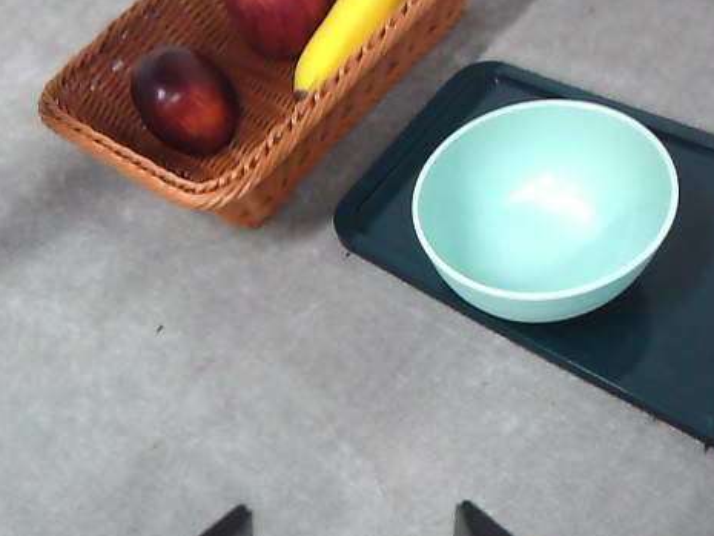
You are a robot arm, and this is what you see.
Question: For my lab report, what is the width of the plum?
Answer: Approximately 0.060 m

Question: How far from the camera would you say the basket is?
Answer: Approximately 0.371 m

Question: Camera-to-plum range?
Answer: Approximately 0.429 m

